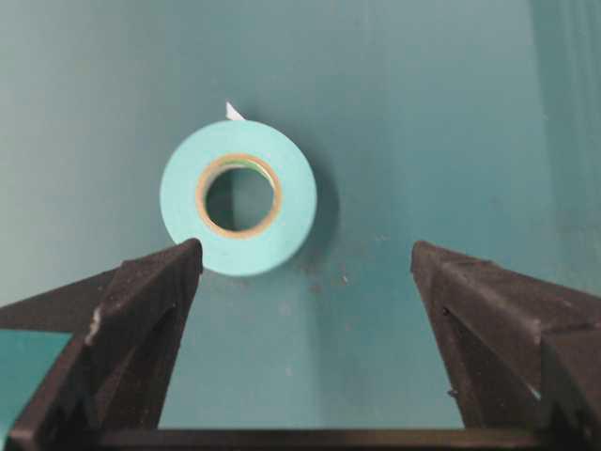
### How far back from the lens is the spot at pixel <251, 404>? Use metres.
0.213 metres

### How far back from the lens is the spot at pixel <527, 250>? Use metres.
0.222 metres

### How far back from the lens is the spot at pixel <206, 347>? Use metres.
0.215 metres

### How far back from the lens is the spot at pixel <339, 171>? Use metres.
0.224 metres

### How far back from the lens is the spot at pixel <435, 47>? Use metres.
0.231 metres

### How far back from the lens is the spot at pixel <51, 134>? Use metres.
0.224 metres

